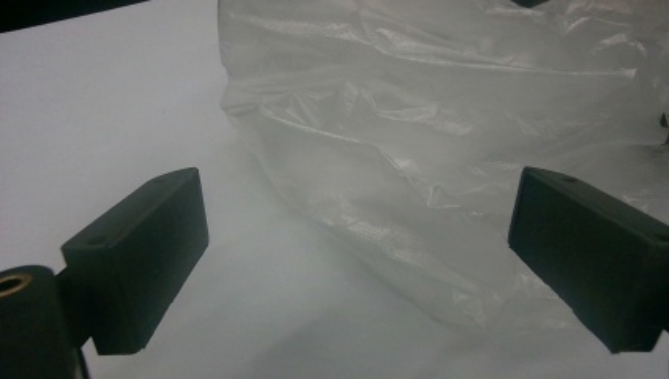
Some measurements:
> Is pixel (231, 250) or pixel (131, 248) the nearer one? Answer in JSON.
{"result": "pixel (131, 248)"}
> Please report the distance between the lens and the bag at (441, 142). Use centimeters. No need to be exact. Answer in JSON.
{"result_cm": 13}
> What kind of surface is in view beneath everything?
A plain white surface.
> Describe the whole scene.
Two dark gripper fingers reach in from the left and right over a plain white surface. Between and beyond them is a wrinkled sheet or bag of clear plastic that catches the light along its creases. The lighting is dim, and there is a dark area at the top left corner.
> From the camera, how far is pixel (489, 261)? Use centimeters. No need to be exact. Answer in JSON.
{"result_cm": 12}
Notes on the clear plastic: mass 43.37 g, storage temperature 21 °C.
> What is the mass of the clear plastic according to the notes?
The clear plastic has a mass of 43.37 g.
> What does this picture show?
A crumpled, see-through plastic bag or sheet lies on a white surface, with two dark gripper fingers in view on either side.
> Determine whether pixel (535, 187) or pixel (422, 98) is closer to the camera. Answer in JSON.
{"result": "pixel (535, 187)"}
